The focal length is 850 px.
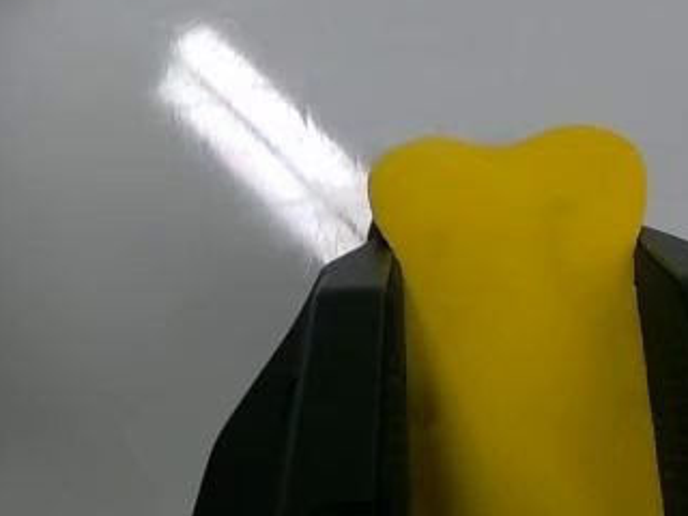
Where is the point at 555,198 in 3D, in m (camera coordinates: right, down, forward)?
(0.026, -0.007, 0.101)

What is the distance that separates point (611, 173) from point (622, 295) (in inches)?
0.70

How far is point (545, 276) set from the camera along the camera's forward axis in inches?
3.78

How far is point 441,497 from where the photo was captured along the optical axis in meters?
0.087

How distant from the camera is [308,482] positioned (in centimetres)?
6.5

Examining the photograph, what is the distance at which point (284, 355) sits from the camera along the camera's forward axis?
0.078m

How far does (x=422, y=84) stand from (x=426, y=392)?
0.069 m

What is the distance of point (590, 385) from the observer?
3.52 inches

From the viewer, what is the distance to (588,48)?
14.3 centimetres

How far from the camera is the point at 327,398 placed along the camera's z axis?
0.229 ft

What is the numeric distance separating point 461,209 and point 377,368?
3.6 cm

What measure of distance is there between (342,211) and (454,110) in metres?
0.026

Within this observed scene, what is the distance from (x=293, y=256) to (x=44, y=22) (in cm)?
6.9

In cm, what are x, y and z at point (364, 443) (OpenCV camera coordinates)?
(0.2, 1.4, 6.6)

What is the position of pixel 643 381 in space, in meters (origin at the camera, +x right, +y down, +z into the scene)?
(0.032, 0.013, 0.090)

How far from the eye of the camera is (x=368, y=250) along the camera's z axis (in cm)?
9.8

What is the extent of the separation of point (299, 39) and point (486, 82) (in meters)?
0.034

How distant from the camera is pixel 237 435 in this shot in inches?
2.82
